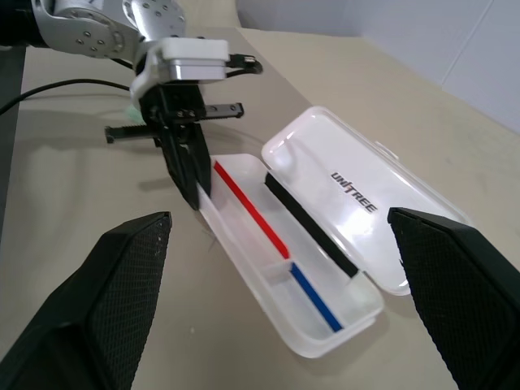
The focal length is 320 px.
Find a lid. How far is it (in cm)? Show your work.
Pixel: (347, 182)
Opposite edges: (326, 232), (391, 154)
Apparent span = √((391 − 326)² + (232 − 154)²) = 102 px
Physical span ≈ 8.6 cm
Distance = focal length × physical span / apparent span = 320 × 8.6 / 102 = 27.0 cm
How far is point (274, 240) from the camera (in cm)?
26.9
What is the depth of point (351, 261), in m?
0.26
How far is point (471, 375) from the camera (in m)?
0.06
